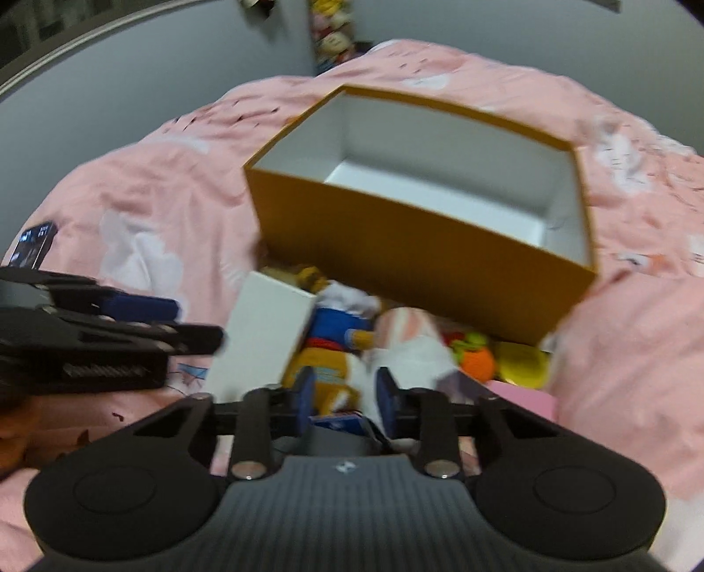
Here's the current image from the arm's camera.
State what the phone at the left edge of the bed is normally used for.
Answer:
It is normally used for making calls, sending messages and running apps.
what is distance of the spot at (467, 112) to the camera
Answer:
32.7 cm
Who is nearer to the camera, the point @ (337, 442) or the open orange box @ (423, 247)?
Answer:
The point @ (337, 442)
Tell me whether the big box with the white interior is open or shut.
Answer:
The big box is open at the top.
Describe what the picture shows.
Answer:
A robot gripper faces a bed with pink patterned bedding, where an open brownish-yellow box with a white interior sits behind a pile of toys and other small items, with another dark mechanical device at the left.
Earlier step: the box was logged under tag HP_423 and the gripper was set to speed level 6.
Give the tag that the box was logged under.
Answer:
The box was logged under tag HP_423.
